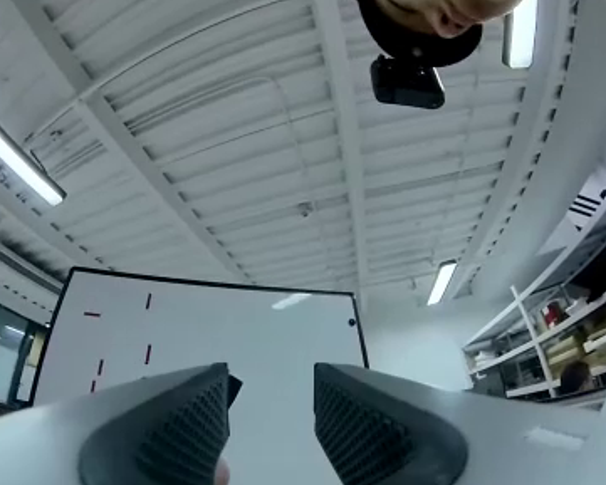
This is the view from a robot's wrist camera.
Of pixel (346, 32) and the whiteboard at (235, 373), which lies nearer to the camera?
whiteboard at (235, 373)
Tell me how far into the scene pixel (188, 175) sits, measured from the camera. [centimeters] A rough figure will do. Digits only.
195
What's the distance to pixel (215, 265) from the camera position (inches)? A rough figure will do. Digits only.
107
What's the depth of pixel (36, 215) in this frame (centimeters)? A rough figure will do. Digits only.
190
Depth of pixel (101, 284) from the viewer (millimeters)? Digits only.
777
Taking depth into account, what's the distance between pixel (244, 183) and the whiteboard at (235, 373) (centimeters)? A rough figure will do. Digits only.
167
